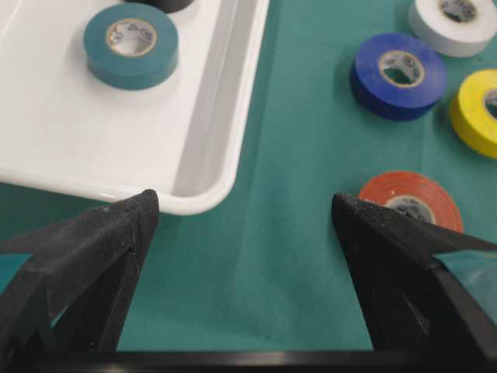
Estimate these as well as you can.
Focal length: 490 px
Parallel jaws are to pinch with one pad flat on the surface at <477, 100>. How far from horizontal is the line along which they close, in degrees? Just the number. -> 89
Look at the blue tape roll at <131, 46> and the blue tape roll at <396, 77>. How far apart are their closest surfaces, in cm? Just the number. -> 13.6
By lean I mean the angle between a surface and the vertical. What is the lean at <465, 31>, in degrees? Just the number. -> 89
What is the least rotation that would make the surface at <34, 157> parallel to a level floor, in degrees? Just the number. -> 2
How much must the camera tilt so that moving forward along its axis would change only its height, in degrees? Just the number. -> 27
